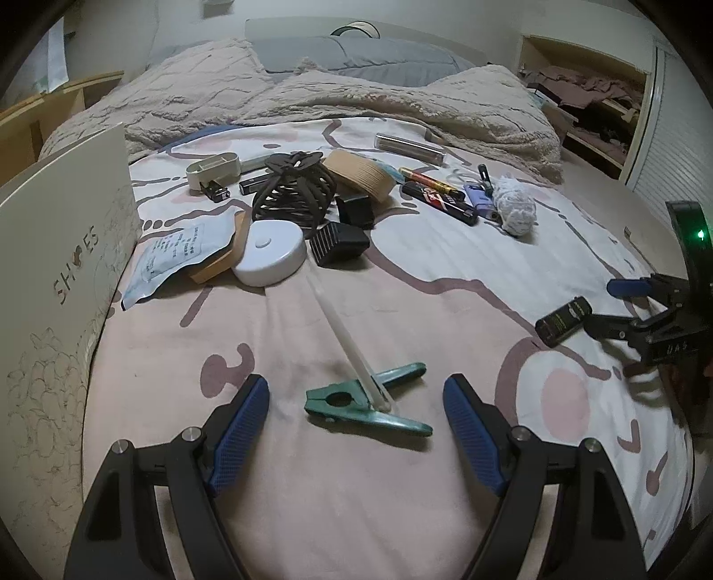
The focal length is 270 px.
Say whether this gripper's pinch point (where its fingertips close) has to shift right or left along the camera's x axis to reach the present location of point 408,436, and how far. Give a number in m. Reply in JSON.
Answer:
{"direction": "right", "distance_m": 0.023}

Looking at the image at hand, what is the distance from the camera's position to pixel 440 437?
10.4cm

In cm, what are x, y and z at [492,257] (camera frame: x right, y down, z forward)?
(11.0, -3.8, 19.5)

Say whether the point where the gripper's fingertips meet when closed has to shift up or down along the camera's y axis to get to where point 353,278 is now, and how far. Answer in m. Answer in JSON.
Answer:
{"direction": "up", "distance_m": 0.052}

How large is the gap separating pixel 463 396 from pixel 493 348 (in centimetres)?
5.7

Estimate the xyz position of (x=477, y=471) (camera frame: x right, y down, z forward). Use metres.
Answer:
(0.041, 0.055, 0.072)

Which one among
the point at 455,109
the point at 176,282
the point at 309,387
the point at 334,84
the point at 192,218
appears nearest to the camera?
the point at 309,387

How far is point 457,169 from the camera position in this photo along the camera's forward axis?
0.332m

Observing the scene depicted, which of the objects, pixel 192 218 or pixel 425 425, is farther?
pixel 192 218

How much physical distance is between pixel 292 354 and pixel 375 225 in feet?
0.424

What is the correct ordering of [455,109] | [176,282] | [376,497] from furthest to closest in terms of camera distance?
1. [455,109]
2. [176,282]
3. [376,497]

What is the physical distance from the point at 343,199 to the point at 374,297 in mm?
88

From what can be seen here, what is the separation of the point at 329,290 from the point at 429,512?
12.6 centimetres

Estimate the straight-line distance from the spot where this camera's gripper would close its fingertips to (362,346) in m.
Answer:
0.016

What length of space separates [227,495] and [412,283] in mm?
151

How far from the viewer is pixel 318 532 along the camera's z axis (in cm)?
7.5

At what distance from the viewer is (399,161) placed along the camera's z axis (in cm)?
32.7

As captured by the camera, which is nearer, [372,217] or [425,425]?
[425,425]

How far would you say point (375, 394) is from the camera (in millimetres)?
109

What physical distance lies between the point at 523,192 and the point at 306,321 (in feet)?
0.747

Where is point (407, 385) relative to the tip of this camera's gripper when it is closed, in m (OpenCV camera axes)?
(0.025, 0.002, -0.010)

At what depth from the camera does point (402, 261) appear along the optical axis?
183 millimetres

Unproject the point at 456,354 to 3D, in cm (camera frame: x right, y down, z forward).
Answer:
(5.3, 2.5, 13.3)

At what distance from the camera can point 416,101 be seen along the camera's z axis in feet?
1.272

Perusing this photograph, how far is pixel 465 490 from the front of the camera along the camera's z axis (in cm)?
8.7

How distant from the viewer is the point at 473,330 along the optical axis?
14.4 centimetres

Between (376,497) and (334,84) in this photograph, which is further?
(334,84)
